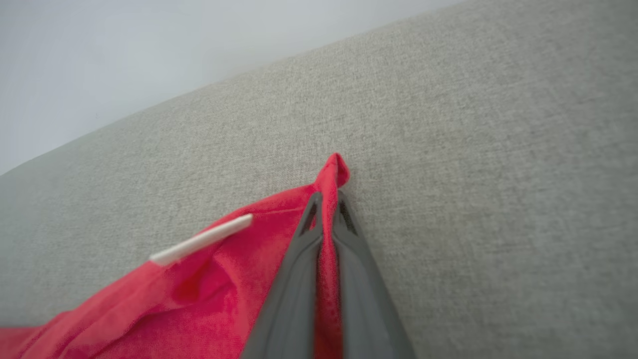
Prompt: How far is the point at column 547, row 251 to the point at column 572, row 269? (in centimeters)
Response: 0.7 centimeters

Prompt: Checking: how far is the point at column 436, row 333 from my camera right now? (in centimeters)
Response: 7.1 centimeters

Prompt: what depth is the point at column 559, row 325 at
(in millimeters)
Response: 62 millimeters

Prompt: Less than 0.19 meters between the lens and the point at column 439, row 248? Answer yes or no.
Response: yes

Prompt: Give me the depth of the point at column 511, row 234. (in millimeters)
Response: 77 millimeters

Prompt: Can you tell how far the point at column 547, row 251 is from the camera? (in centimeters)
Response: 7.1 centimeters

